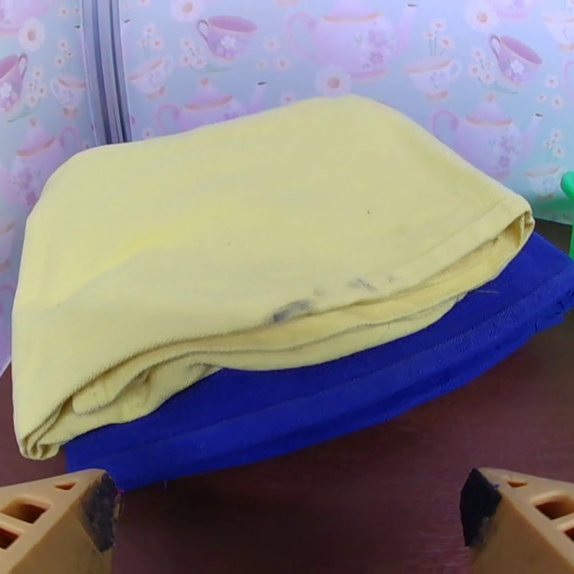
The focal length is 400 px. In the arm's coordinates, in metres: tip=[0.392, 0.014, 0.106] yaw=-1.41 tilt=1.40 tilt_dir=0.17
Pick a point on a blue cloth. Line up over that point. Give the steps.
Blue cloth: pixel (238, 417)
Going straight down, the gripper lands at: (304, 572)
Gap right in the picture ≈ -0.028 m
Gap up in the picture ≈ 0.059 m
Picture right, in the arm's axes = (cos(yaw), sin(yaw)) = (cos(-1.41), sin(-1.41)) = (0.160, -0.987)
Picture up, in the arm's axes = (-sin(yaw), cos(yaw)) = (0.987, 0.160)
Move = gap right × picture right + gap up × picture up = -0.028 × (0.160, -0.987) + 0.059 × (0.987, 0.160) = (0.054, 0.037) m
New position = tip + move = (0.392, 0.014) + (0.054, 0.037) = (0.446, 0.051) m
Distance to move = √(0.054² + 0.037²) = 0.065 m
Already lined up (within 0.02 m)? 0.065 ≥ 0.02, so no
